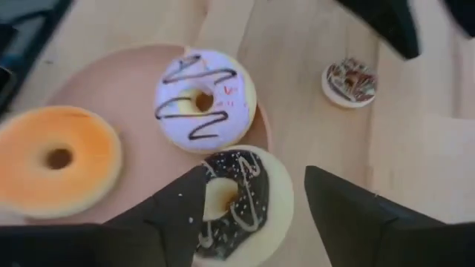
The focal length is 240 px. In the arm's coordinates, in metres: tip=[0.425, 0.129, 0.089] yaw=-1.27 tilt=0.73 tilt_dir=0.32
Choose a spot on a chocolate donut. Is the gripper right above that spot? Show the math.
Chocolate donut: at (234, 164)
Going straight down, the gripper lands at: (256, 185)
Error right in the picture: about -0.012 m
Error up in the picture: about 0.012 m
Picture right, in the arm's axes = (cos(yaw), sin(yaw)) = (cos(-1.27), sin(-1.27)) = (0.296, -0.955)
Picture up, in the arm's axes = (-sin(yaw), cos(yaw)) = (0.955, 0.296)
Move = error right * picture right + error up * picture up = -0.012 * (0.296, -0.955) + 0.012 * (0.955, 0.296) = (0.008, 0.015) m
Target = tip + move = (0.425, 0.129) + (0.008, 0.015) = (0.433, 0.144) m
Length of the move = sqrt(0.008^2 + 0.015^2) = 0.017 m
Lined up (within 0.02 m)? 0.017 < 0.02, so yes
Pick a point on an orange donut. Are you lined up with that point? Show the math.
Orange donut: at (61, 149)
Going straight down, the gripper lands at: (256, 185)
Error right in the picture: about -0.140 m
Error up in the picture: about 0.032 m
Picture right, in the arm's axes = (cos(yaw), sin(yaw)) = (cos(-1.27), sin(-1.27)) = (0.296, -0.955)
Picture up, in the arm's axes = (-sin(yaw), cos(yaw)) = (0.955, 0.296)
Move = error right * picture right + error up * picture up = -0.140 * (0.296, -0.955) + 0.032 * (0.955, 0.296) = (-0.011, 0.143) m
Target = tip + move = (0.425, 0.129) + (-0.011, 0.143) = (0.414, 0.272) m
Length of the move = sqrt((-0.011)^2 + 0.143^2) = 0.143 m
Lined up (within 0.02 m)? 0.143 >= 0.02, so no
